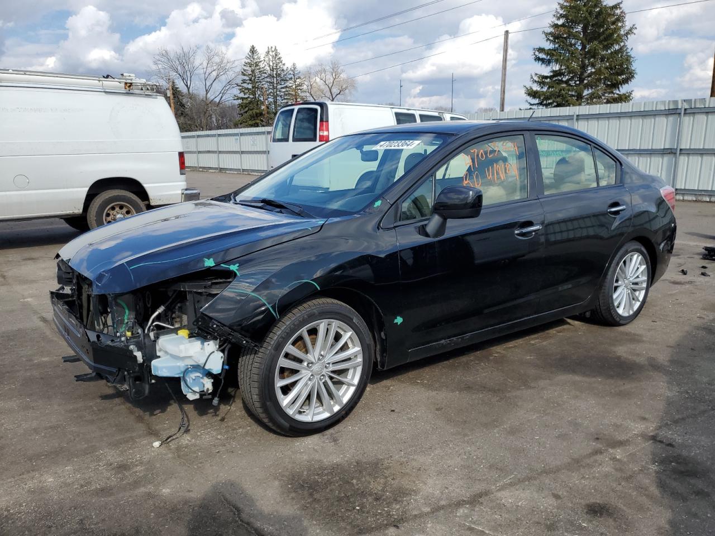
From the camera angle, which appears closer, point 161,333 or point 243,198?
point 161,333

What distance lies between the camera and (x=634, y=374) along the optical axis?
4.25m

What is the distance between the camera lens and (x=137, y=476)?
299cm

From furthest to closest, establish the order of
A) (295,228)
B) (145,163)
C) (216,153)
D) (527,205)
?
(216,153) → (145,163) → (527,205) → (295,228)

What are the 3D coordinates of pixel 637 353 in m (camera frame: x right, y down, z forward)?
(2.14, 0.65, 4.66)

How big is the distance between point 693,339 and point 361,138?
3145mm

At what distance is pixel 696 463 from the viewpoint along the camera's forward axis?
306 centimetres

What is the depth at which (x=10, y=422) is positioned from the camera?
3.56 meters

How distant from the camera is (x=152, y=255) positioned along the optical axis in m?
3.15

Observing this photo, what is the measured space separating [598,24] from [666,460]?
37925 mm

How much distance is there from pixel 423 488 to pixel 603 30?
127 ft

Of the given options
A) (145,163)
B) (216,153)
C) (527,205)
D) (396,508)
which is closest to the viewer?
(396,508)

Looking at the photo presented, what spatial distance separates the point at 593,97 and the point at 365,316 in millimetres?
36937

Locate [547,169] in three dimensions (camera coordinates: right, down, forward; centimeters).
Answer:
(139, -72, 446)

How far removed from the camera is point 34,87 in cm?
843

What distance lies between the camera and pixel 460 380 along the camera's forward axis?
163 inches

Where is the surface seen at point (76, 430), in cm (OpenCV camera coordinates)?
(-159, 92, 346)

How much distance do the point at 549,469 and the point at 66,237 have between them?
960 cm

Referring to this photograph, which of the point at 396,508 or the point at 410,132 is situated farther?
the point at 410,132

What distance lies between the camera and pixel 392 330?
3631 millimetres

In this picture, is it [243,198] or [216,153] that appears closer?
[243,198]

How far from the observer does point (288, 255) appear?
3.23 m

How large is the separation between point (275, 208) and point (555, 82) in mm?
36652
